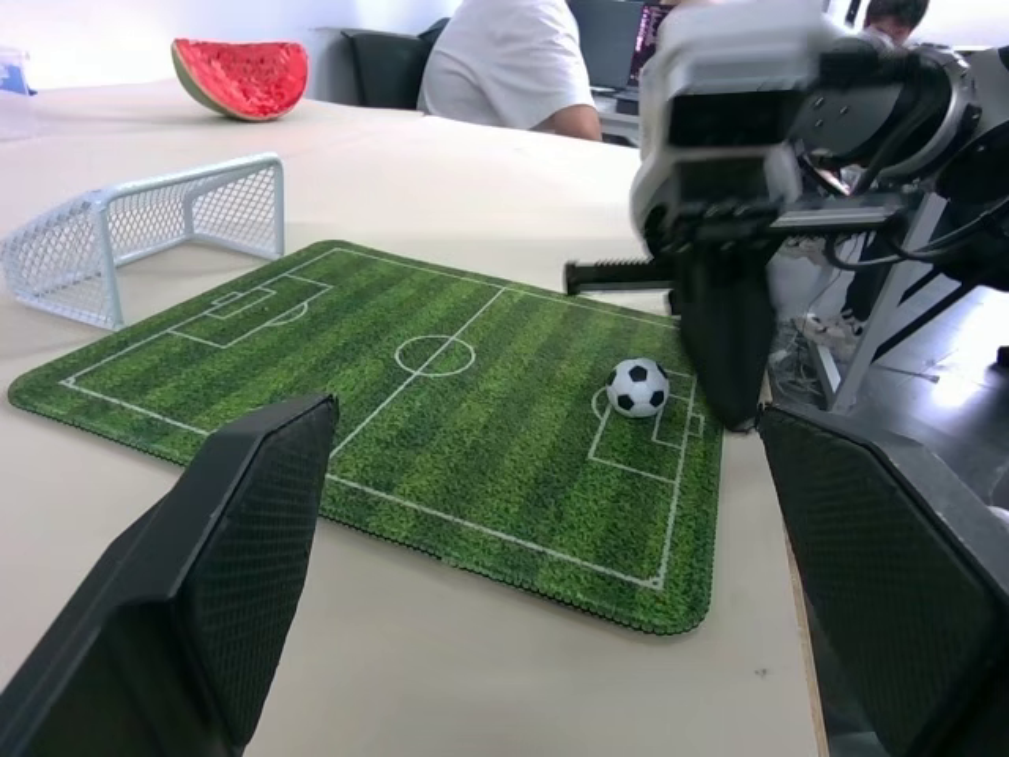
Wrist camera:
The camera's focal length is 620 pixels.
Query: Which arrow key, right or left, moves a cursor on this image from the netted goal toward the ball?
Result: right
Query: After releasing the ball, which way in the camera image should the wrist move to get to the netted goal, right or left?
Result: left
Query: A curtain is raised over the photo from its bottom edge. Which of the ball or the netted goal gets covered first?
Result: the ball
